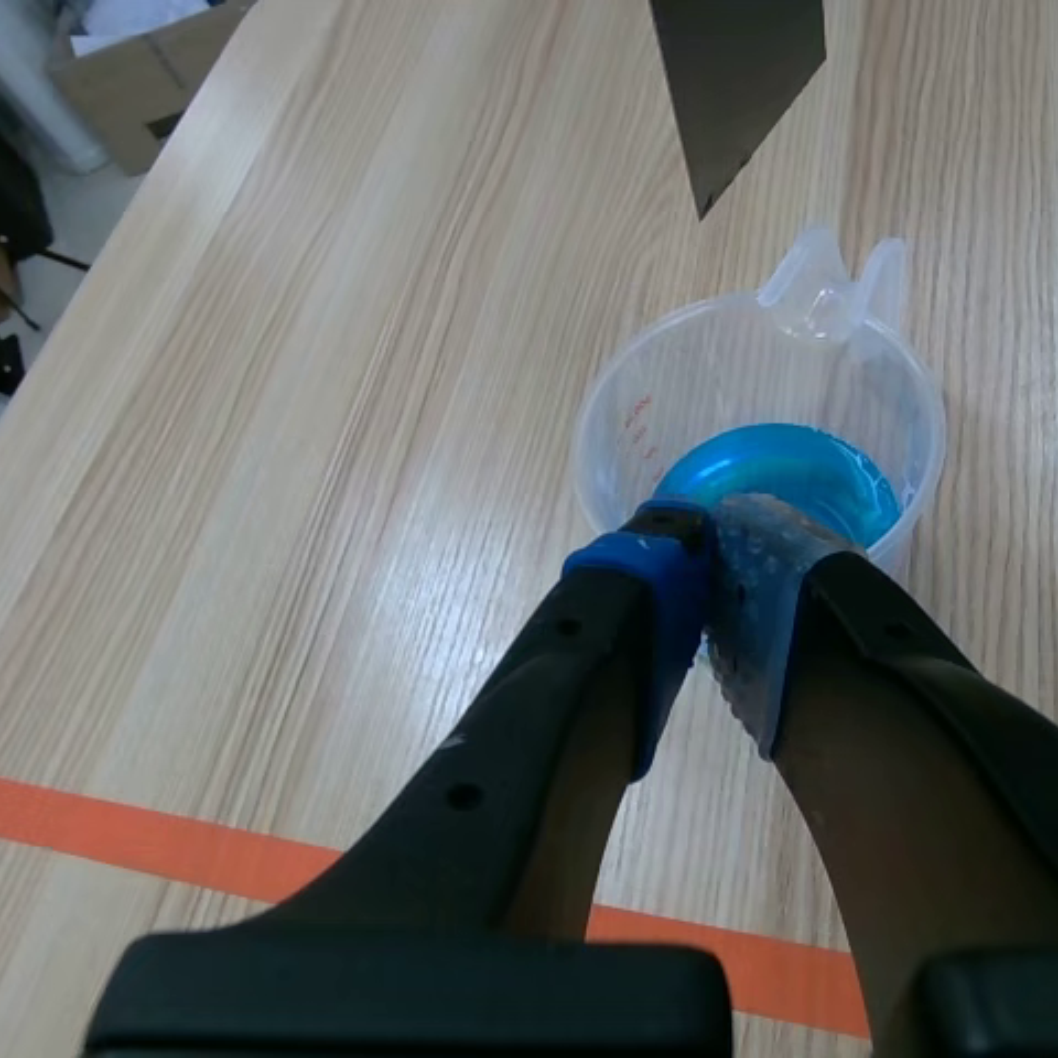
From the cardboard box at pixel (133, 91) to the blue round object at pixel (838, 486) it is 1820 mm.
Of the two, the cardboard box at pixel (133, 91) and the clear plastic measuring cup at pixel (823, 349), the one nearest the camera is the clear plastic measuring cup.
